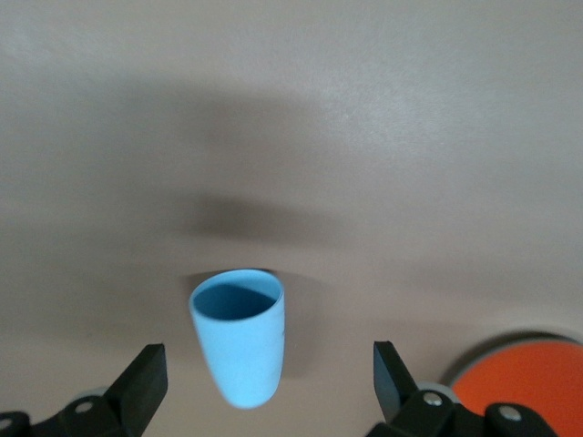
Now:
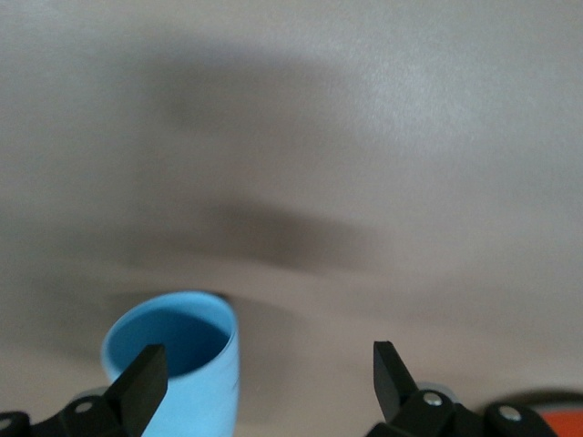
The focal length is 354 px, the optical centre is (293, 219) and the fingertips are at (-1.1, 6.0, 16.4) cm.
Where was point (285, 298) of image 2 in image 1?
[314, 271]
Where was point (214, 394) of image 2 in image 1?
[268, 335]
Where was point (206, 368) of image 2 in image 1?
[261, 314]
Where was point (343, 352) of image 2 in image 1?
[361, 313]
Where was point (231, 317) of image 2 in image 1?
[278, 285]
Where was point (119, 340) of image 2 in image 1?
[200, 302]
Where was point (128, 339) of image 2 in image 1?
[206, 302]
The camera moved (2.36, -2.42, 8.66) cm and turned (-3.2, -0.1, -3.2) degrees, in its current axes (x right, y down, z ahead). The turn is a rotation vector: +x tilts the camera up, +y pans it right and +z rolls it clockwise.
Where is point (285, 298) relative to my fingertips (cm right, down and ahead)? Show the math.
Match in image 1: (314, 271)
Lens distortion: small
Without the rotation = (314, 271) rotated by (3.2, 0.1, 3.2) degrees = (312, 252)
Parallax in y = 252 − 298 = -46 px
Pixels from centre = 252 − 219 = 33 px
Depth = (focal length × move down − pixels from centre × move ahead) / parallax = (354 × (-2.42) − 33 × 8.66) / (-46) = (-856.68 − 285.78) / (-46) = -1142.46 / (-46) = 24.8 cm
Right of the camera = (x − centre x) × depth / focal length = (285 − 293) × 24.8 / 354 = -0.6 cm
Down from the camera = (y − centre y) × depth / focal length = (298 − 219) × 24.8 / 354 = 5.5 cm
From the fingertips = (right, down, depth) − fingertips = (-0.6, 5.5, 24.8) − (-1.1, 6.0, 16.4) = (0.5, -0.5, 8.4) cm
Would the fingertips close on that exact spot? no
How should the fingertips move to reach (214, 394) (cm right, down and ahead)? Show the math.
Match in image 1: (268, 335)
Lens distortion: small
Without the rotation = (268, 335) rotated by (3.2, 0.1, 3.2) degrees = (263, 312)
Parallax in y = 312 − 394 = -82 px
Pixels from centre = 312 − 219 = 93 px
Depth = (focal length × move down − pixels from centre × move ahead) / parallax = (354 × (-2.42) − 93 × 8.66) / (-82) = (-856.68 − 805.38) / (-82) = -1662.06 / (-82) = 20.3 cm
Right of the camera = (x − centre x) × depth / focal length = (214 − 293) × 20.3 / 354 = -4.5 cm
Down from the camera = (y − centre y) × depth / focal length = (394 − 219) × 20.3 / 354 = 10.0 cm
From the fingertips = (right, down, depth) − fingertips = (-4.5, 10.0, 20.3) − (-1.1, 6.0, 16.4) = (-3.4, 4.0, 3.9) cm
Would the fingertips close on that exact spot? no
